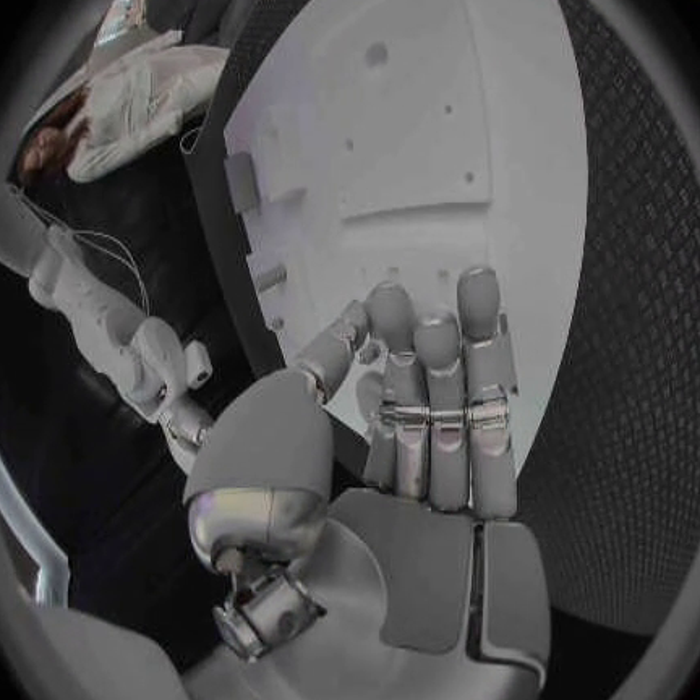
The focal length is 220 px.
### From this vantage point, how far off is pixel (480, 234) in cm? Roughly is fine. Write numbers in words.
ten centimetres

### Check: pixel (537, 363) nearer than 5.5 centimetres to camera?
no

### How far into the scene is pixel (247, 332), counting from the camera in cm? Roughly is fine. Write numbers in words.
fifty-seven centimetres

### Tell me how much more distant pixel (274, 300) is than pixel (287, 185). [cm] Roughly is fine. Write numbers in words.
thirteen centimetres

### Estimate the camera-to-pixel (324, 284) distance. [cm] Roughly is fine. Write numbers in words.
twenty-two centimetres

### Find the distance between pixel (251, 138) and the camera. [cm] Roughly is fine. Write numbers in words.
twenty centimetres

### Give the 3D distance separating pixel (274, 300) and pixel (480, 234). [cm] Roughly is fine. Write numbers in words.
twenty-six centimetres

